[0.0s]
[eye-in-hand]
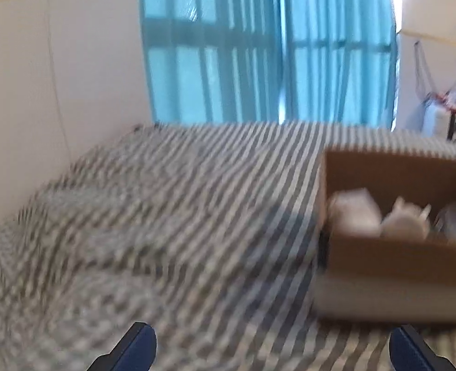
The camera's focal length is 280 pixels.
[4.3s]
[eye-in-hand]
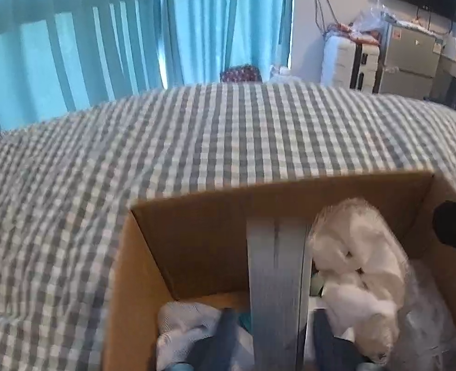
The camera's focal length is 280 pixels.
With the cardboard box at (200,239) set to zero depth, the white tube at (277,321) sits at -9 centimeters.
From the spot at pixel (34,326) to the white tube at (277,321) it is 23 centimeters.
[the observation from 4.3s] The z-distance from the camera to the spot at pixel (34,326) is 19 centimeters.
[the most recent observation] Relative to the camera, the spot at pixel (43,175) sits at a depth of 37 centimeters.
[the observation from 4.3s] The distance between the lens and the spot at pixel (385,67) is 147 centimeters.
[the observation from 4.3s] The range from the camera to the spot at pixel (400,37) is 134 centimeters.
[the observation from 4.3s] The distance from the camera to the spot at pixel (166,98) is 48 centimeters.
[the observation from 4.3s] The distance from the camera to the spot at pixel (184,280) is 21 centimeters.
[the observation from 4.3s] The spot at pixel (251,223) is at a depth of 18 centimeters.
